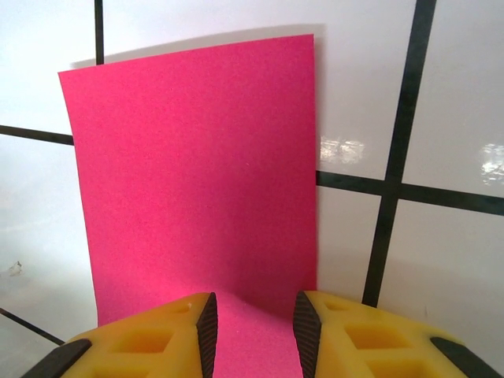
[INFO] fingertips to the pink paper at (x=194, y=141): Left: 0.020 m; up: 0.043 m; forward: 0.026 m.
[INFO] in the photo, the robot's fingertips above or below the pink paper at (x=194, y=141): Below.
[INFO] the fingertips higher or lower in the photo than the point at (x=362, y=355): Higher.
